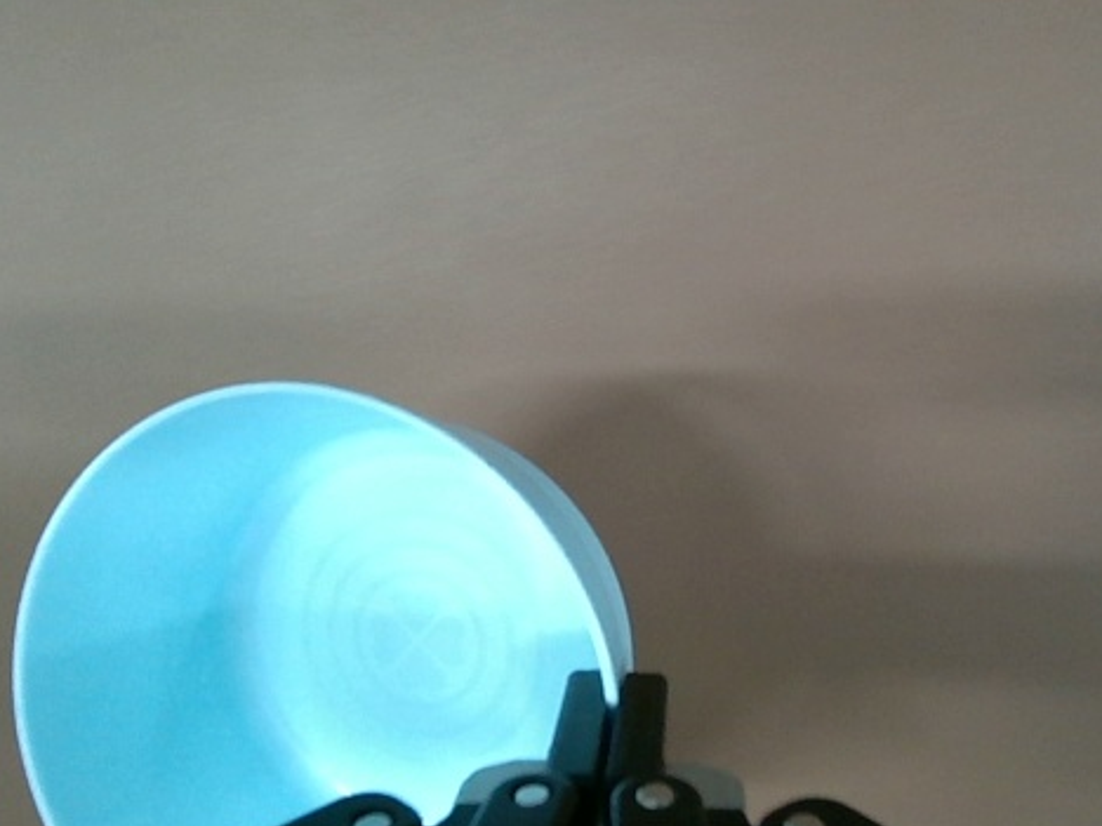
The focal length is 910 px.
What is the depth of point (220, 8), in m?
0.247
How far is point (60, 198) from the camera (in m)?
0.263
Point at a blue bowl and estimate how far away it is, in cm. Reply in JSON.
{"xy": [307, 594], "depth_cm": 19.4}
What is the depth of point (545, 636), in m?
0.189
